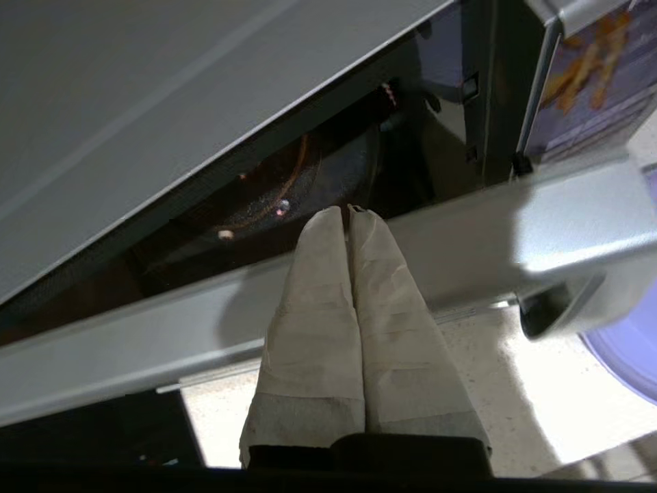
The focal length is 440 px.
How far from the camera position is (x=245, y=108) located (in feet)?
0.539

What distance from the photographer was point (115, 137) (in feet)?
0.605

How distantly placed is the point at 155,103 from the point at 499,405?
350 mm

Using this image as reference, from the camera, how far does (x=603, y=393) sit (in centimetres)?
35.5

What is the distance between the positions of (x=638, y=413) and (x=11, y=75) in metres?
0.474

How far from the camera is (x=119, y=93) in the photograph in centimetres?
18.8

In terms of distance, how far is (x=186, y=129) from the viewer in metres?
0.172

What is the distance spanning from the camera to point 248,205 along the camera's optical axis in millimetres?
418

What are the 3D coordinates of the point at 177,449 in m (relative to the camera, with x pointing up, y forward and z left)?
(-0.222, 0.469, 0.166)

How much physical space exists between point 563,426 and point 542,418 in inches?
0.62

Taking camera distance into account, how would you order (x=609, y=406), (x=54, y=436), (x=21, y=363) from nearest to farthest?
(x=21, y=363)
(x=609, y=406)
(x=54, y=436)

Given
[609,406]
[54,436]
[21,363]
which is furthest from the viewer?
[54,436]

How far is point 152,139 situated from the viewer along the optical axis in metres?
0.177

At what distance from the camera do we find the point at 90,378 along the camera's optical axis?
0.169m

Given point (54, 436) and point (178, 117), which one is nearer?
point (178, 117)

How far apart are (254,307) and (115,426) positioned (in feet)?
1.471

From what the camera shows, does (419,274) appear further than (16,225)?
No

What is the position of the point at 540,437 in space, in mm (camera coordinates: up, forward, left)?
(-155, 365, -171)

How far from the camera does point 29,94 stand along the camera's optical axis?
0.209 metres

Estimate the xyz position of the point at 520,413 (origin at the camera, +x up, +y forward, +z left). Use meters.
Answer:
(-0.138, 0.371, -0.158)

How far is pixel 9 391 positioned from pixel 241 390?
0.287m

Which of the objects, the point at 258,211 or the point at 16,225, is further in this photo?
the point at 258,211

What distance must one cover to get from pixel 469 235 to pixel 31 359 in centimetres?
18.7
